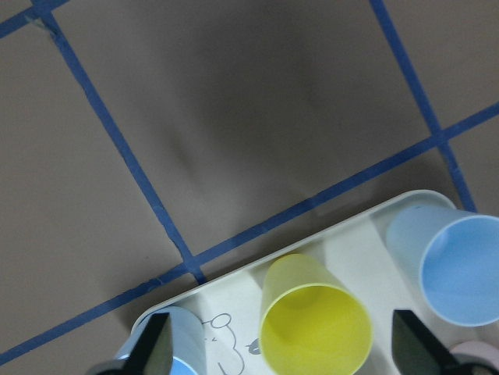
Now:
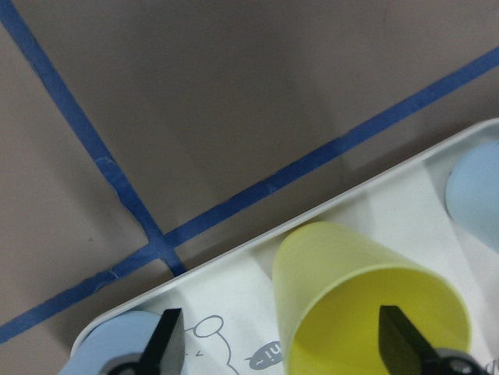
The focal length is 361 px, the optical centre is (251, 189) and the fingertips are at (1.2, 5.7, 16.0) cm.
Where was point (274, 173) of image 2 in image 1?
[265, 219]
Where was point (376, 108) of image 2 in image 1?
[336, 180]
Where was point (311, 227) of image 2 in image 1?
[290, 257]
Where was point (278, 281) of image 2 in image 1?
[262, 291]
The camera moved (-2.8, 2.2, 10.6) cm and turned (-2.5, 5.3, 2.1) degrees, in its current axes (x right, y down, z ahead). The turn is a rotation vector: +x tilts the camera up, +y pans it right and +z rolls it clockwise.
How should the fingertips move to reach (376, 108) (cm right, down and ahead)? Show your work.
Same point in image 1: (336, 180)
Lens distortion: small
Without the rotation = (336, 180) rotated by (2.5, -5.3, -2.1) degrees = (301, 162)
Disparity in x = 301 - 376 = -75 px
Pixels from centre = 301 - 251 = 50 px
Depth = (focal length × move right - pixels from centre × move ahead) / disparity = (361 × (-2.8) - 50 × 10.6) / (-75) = (-1010.8 - 530) / (-75) = -1540.8 / (-75) = 20.5 cm
Right of the camera = (x - centre x) × depth / focal length = (376 - 251) × 20.5 / 361 = 7.1 cm
Down from the camera = (y - centre y) × depth / focal length = (108 - 189) × 20.5 / 361 = -4.6 cm
Offset = (right, down, depth) - fingertips = (7.1, -4.6, 20.5) - (1.2, 5.7, 16.0) = (5.9, -10.3, 4.5) cm
Is that point where the fingertips would close? no
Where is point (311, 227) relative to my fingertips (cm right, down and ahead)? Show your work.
Same point in image 1: (290, 257)
Lens distortion: small
Without the rotation = (290, 257) rotated by (2.5, -5.3, -2.1) degrees = (258, 240)
Disparity in x = 258 - 311 = -53 px
Pixels from centre = 258 - 251 = 7 px
Depth = (focal length × move right - pixels from centre × move ahead) / disparity = (361 × (-2.8) - 7 × 10.6) / (-53) = (-1010.8 - 74.2) / (-53) = -1085 / (-53) = 20.5 cm
Right of the camera = (x - centre x) × depth / focal length = (311 - 251) × 20.5 / 361 = 3.4 cm
Down from the camera = (y - centre y) × depth / focal length = (227 - 189) × 20.5 / 361 = 2.2 cm
Offset = (right, down, depth) - fingertips = (3.4, 2.2, 20.5) - (1.2, 5.7, 16.0) = (2.2, -3.5, 4.5) cm
Is that point where the fingertips would close? no
